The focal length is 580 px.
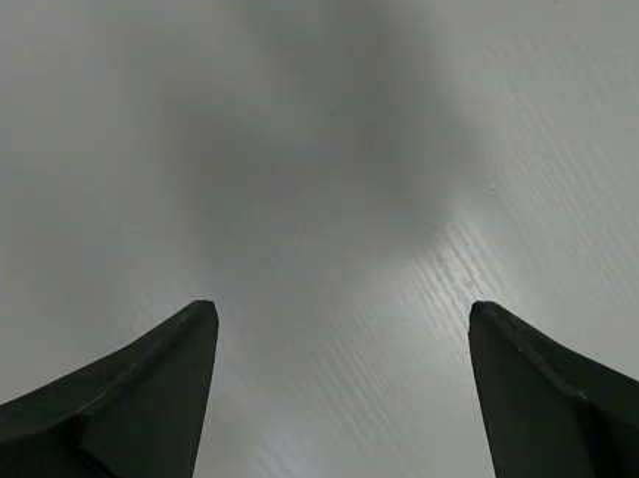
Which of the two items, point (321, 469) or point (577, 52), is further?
point (321, 469)

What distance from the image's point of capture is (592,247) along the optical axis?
24.3 cm

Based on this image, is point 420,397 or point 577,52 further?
point 420,397

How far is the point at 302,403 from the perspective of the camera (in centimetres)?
26.8

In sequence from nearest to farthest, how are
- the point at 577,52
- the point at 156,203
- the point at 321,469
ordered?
the point at 577,52, the point at 156,203, the point at 321,469

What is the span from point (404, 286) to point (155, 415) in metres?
0.163

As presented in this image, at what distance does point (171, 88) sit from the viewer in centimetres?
24.1

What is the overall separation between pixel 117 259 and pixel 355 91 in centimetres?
12.7

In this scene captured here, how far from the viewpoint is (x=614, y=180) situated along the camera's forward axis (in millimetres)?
236

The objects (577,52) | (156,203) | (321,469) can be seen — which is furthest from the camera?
(321,469)

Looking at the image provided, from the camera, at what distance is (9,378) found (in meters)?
0.275

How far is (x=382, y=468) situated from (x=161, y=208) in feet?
0.515

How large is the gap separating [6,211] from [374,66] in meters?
0.170

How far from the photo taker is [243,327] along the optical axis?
0.262 meters

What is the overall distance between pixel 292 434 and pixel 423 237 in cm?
11.1

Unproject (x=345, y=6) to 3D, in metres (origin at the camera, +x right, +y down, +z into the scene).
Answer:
(0.010, -0.093, 0.229)

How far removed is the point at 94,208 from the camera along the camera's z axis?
0.255 m

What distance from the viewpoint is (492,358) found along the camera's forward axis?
4.92 inches

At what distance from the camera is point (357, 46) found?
232 millimetres

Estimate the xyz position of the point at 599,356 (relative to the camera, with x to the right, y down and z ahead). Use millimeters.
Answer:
(126, 53, 253)

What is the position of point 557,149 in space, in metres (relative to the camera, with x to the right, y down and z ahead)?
(0.099, -0.037, 0.235)

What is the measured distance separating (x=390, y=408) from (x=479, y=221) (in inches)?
3.73

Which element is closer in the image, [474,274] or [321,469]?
[474,274]
